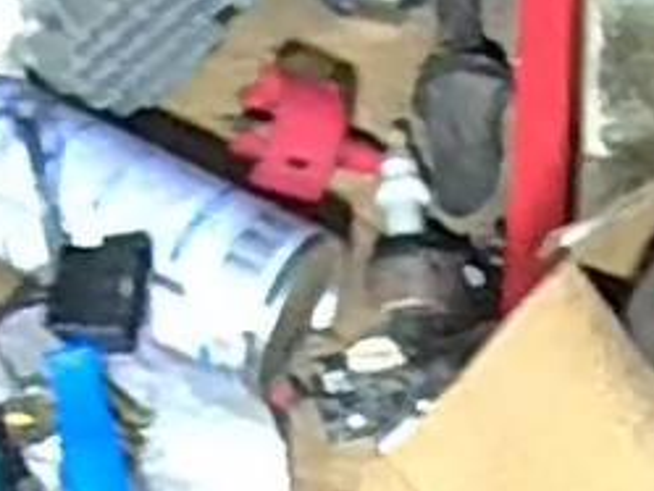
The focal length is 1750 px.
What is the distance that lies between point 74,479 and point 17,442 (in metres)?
0.037

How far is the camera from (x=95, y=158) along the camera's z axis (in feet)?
2.128

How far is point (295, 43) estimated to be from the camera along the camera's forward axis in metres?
0.735

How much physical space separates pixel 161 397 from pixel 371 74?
0.171 m

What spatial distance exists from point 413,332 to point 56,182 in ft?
0.463

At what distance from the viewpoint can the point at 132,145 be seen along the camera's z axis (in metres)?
0.658

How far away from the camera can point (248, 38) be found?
2.429ft

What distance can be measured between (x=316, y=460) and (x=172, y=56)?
166mm

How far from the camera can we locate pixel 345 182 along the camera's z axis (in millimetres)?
704

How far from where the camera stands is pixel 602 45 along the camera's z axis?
56.8 cm

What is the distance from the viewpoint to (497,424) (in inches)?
19.24

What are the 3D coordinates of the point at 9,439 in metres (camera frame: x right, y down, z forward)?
(-0.116, 0.071, 0.649)

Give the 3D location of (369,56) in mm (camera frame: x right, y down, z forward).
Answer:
(18, -78, 733)

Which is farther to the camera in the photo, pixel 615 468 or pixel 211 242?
pixel 211 242

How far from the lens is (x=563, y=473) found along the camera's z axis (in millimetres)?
475

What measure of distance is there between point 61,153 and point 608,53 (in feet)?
0.677

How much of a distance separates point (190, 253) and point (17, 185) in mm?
73

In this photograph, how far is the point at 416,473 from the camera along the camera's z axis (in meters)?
0.505

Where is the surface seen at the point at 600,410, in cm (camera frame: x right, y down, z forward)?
(7.4, 4.4, 46.8)
